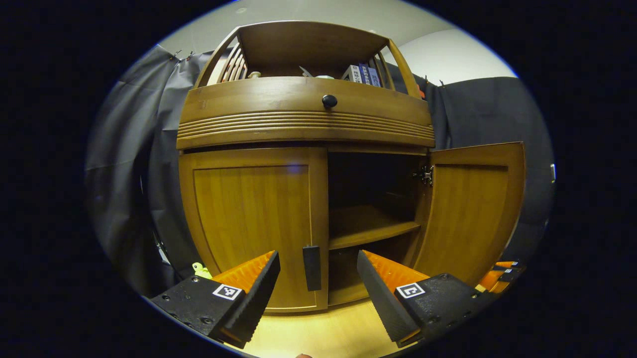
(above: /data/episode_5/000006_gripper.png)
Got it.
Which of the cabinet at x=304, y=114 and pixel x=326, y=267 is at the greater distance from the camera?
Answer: Pixel x=326, y=267.
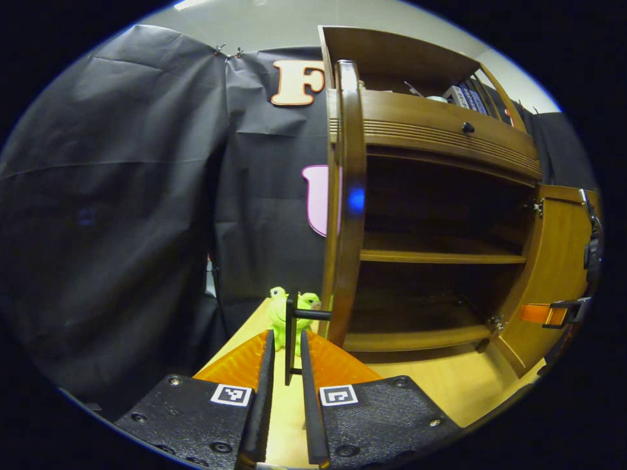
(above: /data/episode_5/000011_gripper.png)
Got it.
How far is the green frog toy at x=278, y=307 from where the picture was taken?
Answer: 0.536 m.
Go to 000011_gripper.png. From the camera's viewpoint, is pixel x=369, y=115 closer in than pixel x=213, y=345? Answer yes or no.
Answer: Yes.
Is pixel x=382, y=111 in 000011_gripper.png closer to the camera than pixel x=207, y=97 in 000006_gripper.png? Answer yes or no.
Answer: No.
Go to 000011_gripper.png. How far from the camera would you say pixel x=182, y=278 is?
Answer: 0.504 m.
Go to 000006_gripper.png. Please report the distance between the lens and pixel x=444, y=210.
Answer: 0.261 m.
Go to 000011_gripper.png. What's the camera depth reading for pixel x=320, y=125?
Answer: 0.689 m.
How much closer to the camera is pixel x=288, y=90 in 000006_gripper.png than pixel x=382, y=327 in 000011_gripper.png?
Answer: 0.315 m.
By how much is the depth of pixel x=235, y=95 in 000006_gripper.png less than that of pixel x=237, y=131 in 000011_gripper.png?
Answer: 0.418 m.
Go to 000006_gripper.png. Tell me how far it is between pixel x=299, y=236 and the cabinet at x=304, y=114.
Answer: 0.237 m.
